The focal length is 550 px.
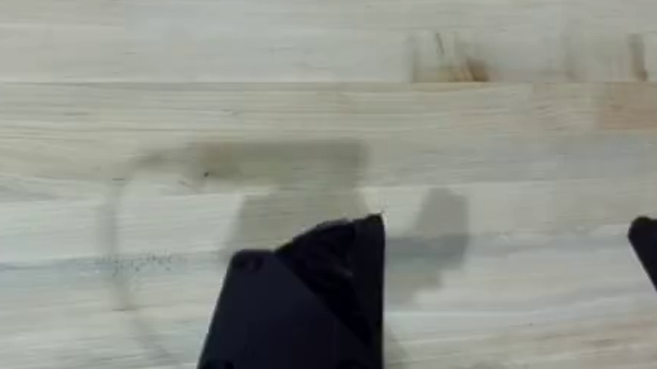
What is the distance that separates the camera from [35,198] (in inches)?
17.72

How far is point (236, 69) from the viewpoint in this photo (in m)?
0.465

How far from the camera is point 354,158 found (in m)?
0.475

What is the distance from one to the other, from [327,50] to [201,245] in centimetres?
19.5

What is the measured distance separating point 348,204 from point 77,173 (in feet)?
0.712

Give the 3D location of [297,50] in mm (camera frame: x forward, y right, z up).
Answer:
(470, -25, 114)

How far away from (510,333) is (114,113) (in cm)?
39.1

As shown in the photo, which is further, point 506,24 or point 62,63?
point 506,24

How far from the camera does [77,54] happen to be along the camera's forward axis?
453 mm

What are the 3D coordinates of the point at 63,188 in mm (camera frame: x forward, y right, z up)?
(452, -206, -3)

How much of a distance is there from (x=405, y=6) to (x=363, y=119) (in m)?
0.107

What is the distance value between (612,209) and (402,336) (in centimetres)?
23.6

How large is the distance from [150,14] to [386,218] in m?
0.256

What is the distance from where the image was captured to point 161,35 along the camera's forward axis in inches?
18.07

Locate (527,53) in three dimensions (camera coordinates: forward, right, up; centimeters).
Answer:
(49.1, 18.4, 12.2)

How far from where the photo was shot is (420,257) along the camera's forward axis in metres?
0.482

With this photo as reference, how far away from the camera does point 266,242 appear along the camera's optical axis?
1.540 feet

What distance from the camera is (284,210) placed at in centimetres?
46.9

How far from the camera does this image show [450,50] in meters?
0.484

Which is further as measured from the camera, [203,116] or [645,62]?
[645,62]
